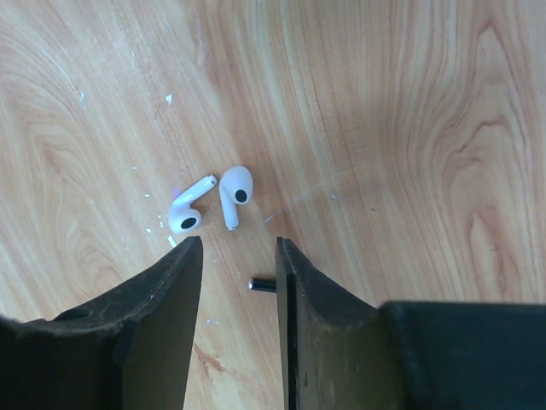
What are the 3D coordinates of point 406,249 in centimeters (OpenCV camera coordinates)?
(6.6, 2.2, 18.7)

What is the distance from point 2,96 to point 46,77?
0.024 meters

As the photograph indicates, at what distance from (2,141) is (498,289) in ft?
0.847

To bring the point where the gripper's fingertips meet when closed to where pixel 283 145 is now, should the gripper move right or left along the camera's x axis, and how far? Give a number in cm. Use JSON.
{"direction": "right", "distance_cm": 2.0}

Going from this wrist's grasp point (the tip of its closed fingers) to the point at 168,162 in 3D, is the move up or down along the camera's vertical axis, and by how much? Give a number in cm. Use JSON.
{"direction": "up", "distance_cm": 3.7}

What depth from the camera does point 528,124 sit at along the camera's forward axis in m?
0.169

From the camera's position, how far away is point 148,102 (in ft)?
0.531

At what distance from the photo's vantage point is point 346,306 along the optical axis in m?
0.079

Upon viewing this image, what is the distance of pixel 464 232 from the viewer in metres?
0.185

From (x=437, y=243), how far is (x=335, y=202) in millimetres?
56

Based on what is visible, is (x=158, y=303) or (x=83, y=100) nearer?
(x=158, y=303)

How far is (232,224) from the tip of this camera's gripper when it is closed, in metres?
0.032

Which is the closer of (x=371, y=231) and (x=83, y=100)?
(x=83, y=100)

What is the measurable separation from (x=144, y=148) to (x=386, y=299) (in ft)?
0.473

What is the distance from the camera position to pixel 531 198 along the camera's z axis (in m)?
0.180

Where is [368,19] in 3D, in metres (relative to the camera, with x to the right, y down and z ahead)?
(0.039, -0.077, 0.154)

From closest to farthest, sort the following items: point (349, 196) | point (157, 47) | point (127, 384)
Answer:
point (127, 384)
point (157, 47)
point (349, 196)

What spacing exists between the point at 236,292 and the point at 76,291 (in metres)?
0.087

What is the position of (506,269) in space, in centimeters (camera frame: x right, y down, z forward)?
(11.8, 3.3, 19.2)

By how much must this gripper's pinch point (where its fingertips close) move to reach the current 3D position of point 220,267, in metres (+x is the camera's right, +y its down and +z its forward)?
(-0.012, 0.015, 0.040)

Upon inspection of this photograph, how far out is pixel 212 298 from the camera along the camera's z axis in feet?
0.635

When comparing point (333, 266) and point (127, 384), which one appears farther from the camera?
point (333, 266)

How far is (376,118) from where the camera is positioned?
167mm

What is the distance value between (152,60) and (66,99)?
0.044 meters

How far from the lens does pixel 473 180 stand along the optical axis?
177mm

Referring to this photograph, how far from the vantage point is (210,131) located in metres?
0.167

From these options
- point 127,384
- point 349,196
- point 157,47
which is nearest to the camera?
point 127,384
